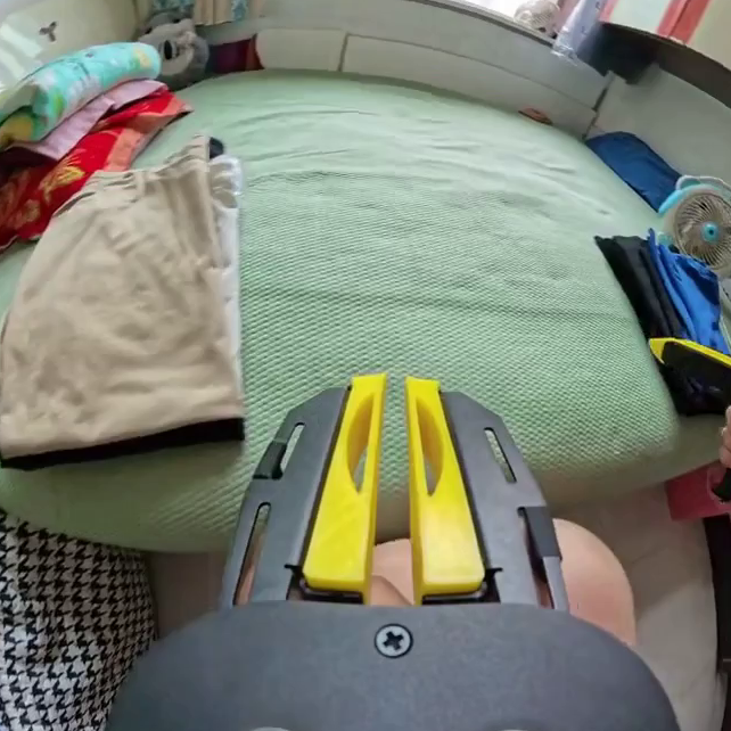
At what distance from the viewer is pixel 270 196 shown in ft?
1.576

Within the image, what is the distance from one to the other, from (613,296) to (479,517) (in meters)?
0.613

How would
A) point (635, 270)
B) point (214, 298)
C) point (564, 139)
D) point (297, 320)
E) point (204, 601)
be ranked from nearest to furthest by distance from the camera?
point (214, 298) → point (297, 320) → point (635, 270) → point (204, 601) → point (564, 139)

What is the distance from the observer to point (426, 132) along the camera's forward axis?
2.562ft

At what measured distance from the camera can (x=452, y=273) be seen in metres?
0.445

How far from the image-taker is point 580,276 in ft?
1.607

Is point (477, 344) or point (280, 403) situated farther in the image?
point (477, 344)

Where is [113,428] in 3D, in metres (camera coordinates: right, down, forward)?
(-0.238, 0.052, 0.247)

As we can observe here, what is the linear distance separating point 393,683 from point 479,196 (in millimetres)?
706

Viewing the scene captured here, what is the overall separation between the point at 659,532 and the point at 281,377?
1.303 metres

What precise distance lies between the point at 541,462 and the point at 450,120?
113.2 centimetres

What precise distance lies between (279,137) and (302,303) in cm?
54.1

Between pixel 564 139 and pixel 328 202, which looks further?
pixel 564 139

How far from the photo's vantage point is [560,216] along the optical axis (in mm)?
603

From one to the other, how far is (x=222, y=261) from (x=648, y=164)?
5.631 feet

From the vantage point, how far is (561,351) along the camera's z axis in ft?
1.301

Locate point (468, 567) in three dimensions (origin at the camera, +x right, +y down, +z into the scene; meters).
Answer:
(0.022, 0.044, 0.058)

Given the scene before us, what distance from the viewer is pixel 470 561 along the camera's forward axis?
0.196ft

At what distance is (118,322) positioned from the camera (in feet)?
0.922

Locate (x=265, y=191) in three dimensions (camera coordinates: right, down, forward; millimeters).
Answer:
(-170, -289, 487)

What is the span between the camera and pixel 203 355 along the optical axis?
0.986ft

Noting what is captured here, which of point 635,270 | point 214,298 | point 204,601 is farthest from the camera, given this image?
point 204,601

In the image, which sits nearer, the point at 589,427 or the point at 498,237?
the point at 589,427
